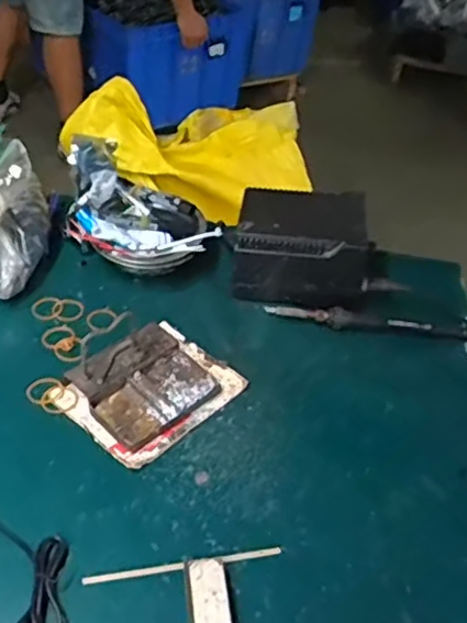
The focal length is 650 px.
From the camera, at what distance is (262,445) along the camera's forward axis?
582 millimetres

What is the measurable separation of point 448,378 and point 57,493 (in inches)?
16.07

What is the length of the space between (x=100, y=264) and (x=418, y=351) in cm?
37.0

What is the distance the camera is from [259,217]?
2.495 ft

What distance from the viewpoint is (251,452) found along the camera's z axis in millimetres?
575

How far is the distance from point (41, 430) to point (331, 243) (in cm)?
34.5

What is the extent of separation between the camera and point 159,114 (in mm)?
2631

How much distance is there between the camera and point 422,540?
0.526 meters

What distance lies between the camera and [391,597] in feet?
1.595

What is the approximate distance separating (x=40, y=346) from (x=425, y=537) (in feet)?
1.316

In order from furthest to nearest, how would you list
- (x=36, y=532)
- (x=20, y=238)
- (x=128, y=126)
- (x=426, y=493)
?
(x=128, y=126) > (x=20, y=238) > (x=426, y=493) > (x=36, y=532)

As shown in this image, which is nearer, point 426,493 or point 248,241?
point 426,493

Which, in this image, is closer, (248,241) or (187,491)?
(187,491)

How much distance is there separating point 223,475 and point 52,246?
0.361 metres

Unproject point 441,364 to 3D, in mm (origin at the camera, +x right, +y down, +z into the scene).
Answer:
(222, 57, 695)

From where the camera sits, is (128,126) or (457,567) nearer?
(457,567)

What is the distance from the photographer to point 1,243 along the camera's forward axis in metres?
0.673

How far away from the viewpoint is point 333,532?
525mm

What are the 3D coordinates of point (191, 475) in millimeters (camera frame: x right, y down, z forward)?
(-36, 140, 550)

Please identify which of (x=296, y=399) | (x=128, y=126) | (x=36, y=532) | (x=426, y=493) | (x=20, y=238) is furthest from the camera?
(x=128, y=126)

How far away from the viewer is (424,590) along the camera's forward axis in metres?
0.492

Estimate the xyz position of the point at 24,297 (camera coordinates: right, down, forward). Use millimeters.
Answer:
(-230, -15, 715)
